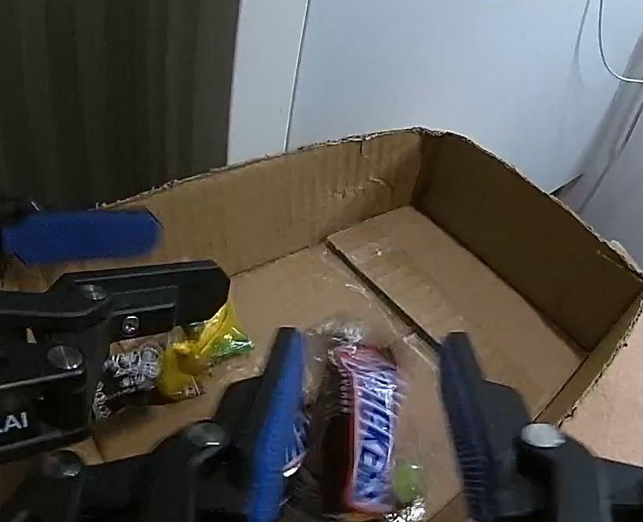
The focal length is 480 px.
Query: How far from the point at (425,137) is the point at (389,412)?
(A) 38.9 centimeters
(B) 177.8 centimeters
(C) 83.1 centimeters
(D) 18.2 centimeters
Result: D
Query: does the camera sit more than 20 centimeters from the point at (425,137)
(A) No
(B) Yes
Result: B
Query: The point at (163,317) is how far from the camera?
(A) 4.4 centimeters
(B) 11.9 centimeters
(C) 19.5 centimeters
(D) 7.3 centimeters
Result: B
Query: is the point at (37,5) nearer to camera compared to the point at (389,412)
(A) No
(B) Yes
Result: A
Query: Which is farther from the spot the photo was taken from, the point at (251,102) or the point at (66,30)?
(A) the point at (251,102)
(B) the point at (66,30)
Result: B
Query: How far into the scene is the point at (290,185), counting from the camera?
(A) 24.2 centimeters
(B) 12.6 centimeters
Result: A
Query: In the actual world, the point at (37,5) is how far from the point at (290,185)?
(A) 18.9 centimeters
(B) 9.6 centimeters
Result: A
